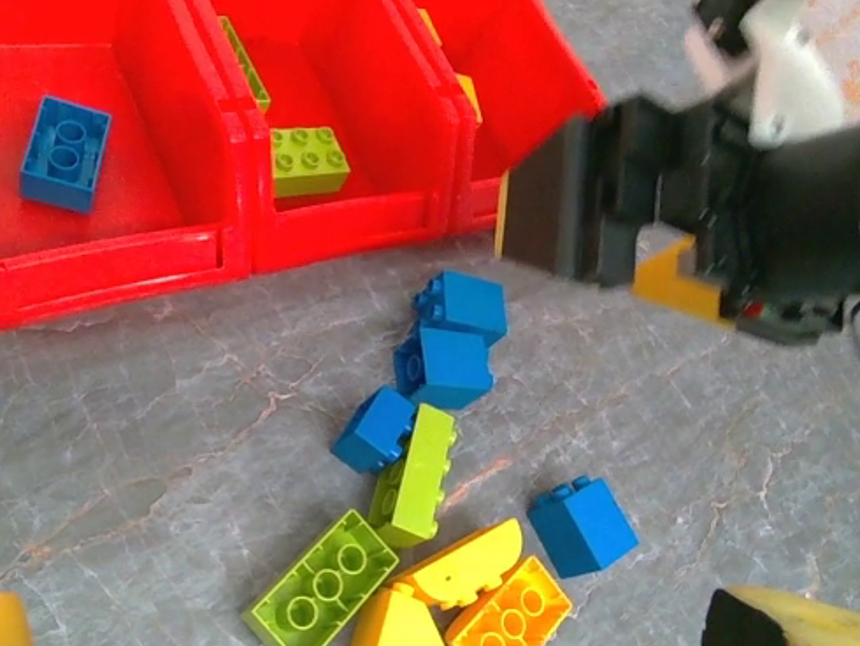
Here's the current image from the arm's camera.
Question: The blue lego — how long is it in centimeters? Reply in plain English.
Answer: Estimated 5.1cm.

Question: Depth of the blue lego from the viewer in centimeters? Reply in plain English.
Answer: That's 32.3cm.

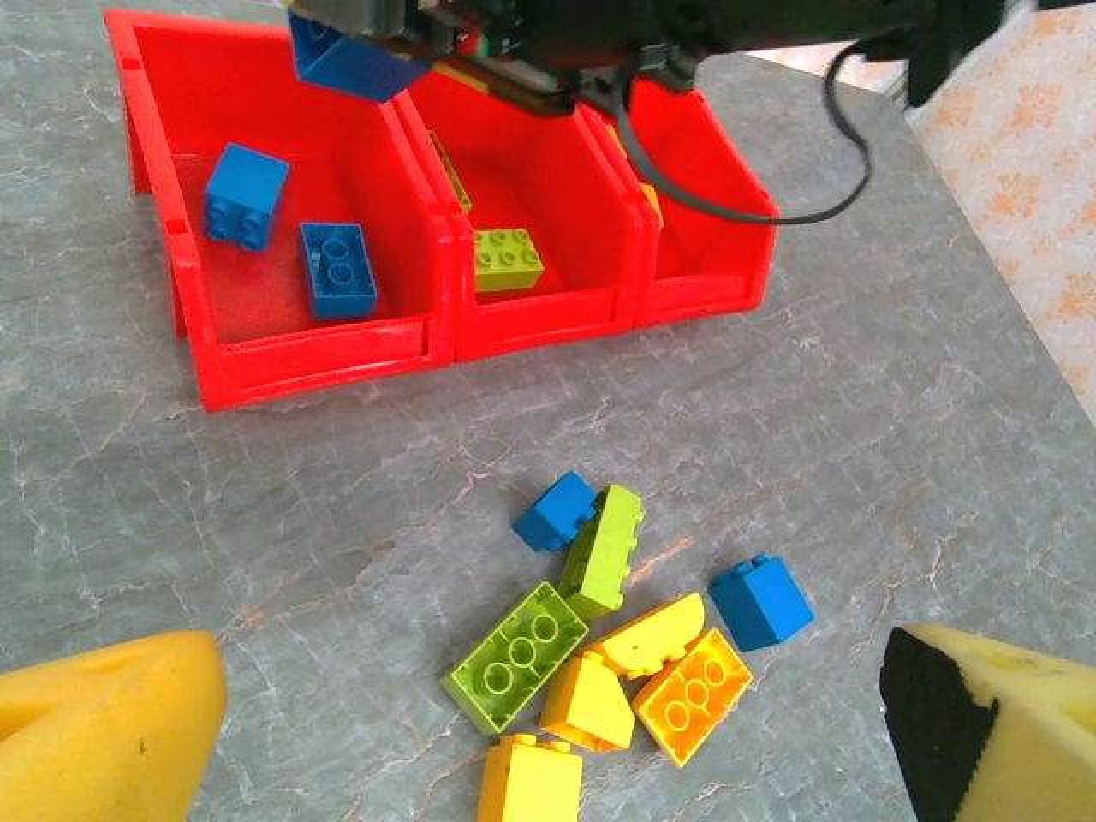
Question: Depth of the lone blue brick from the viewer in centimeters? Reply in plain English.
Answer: That's 35.5cm.

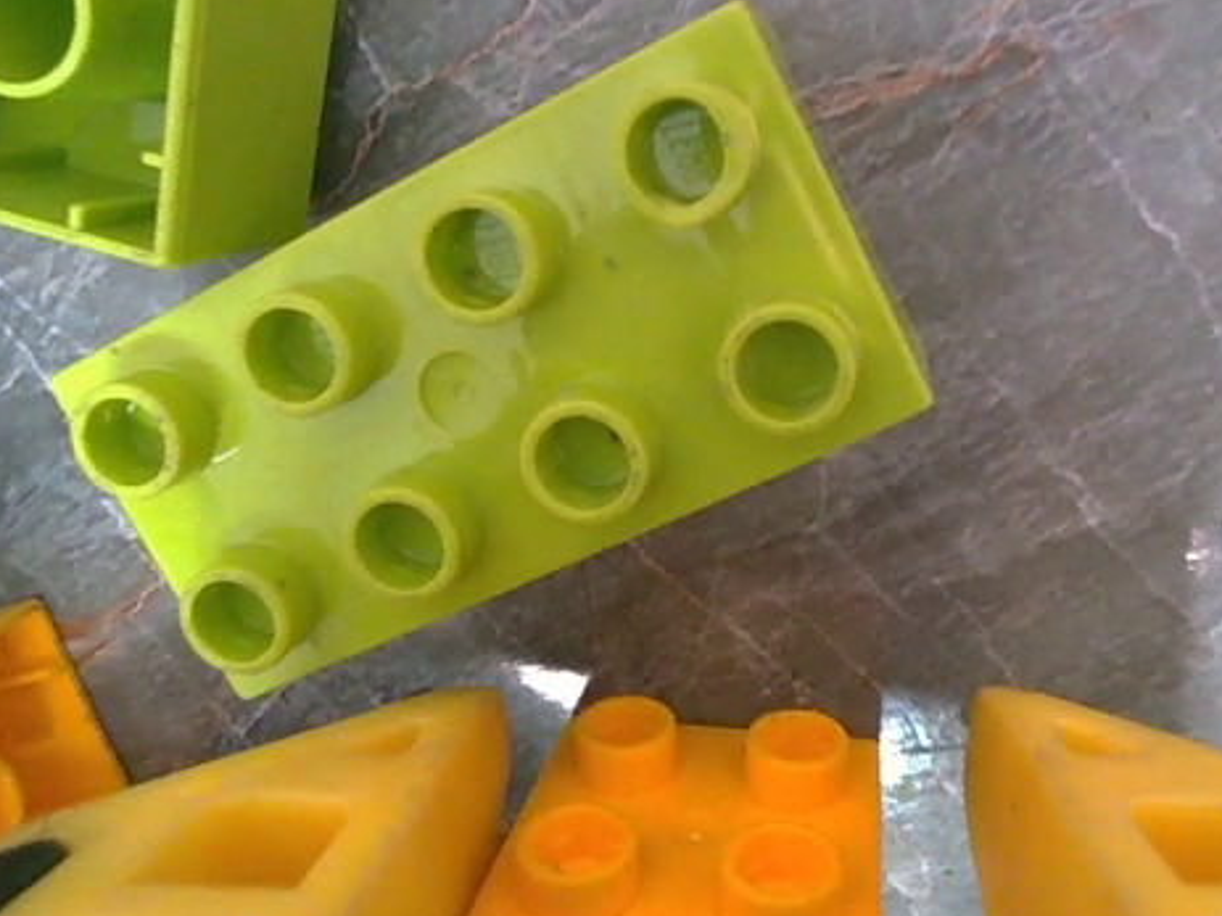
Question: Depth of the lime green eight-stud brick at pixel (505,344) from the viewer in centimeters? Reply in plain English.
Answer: That's 7.5cm.

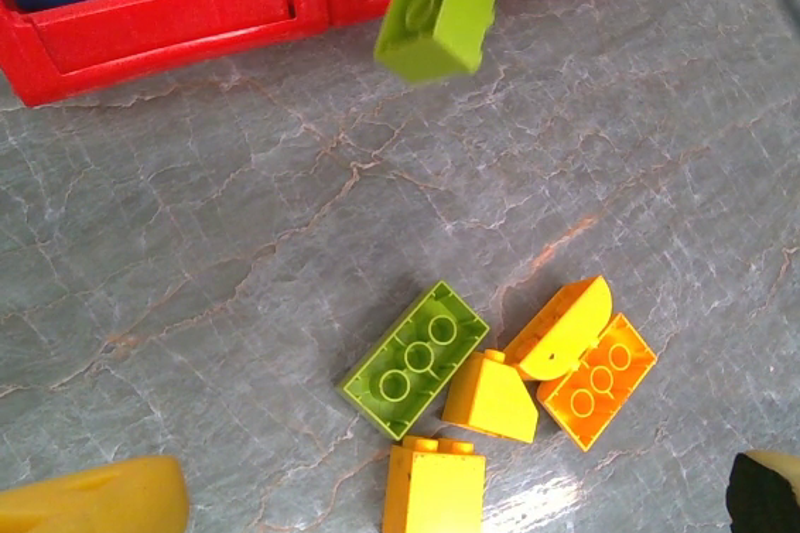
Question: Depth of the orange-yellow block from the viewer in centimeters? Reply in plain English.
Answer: That's 21.7cm.

